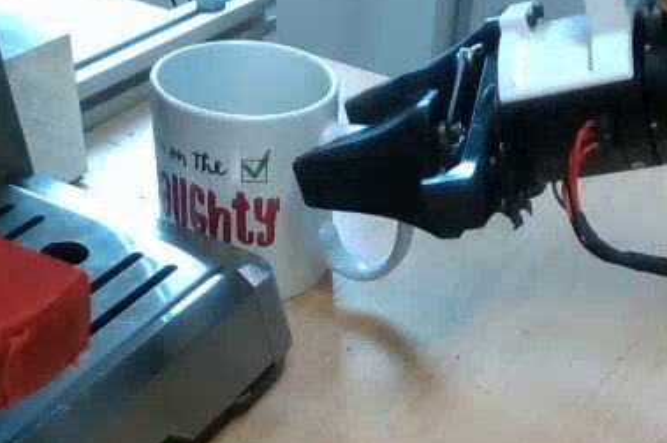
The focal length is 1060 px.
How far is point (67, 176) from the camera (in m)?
0.558
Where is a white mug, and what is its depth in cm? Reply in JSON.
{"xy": [241, 159], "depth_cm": 44.3}
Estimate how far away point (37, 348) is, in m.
0.157
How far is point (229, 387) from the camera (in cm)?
40.8
